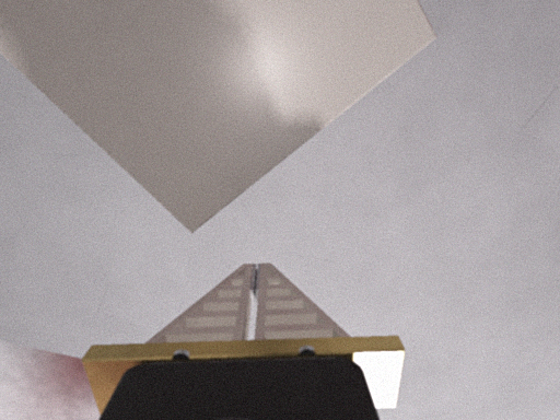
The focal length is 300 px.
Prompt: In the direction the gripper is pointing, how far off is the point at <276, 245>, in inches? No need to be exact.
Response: 2 inches

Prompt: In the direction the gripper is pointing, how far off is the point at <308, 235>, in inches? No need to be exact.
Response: 2 inches

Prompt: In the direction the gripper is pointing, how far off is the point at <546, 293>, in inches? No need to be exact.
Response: 2 inches

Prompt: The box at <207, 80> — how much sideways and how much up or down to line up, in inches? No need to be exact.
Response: left 1 inch, then up 3 inches

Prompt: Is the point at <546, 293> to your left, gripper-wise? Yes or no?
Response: no

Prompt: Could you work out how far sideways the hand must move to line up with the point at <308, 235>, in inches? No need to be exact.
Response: right 1 inch

